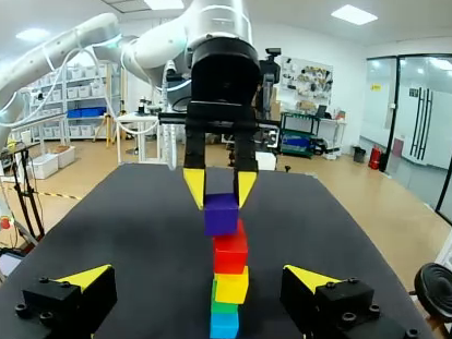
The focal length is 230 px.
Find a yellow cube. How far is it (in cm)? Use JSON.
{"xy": [233, 286], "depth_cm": 20.8}
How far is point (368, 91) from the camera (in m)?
3.784
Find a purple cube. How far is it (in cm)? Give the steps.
Location: (219, 206)
Opposite edges: (220, 195), (222, 235)
Span in the image = sqrt((222 - 220)^2 + (235 - 195)^2) = 40 px
Actual span ≈ 3.9 cm
Distance from the camera = focal length * actual span / span in the image = 230 * 3.9 / 40 = 22.4 cm
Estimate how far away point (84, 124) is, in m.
4.220
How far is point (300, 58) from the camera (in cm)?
381.0
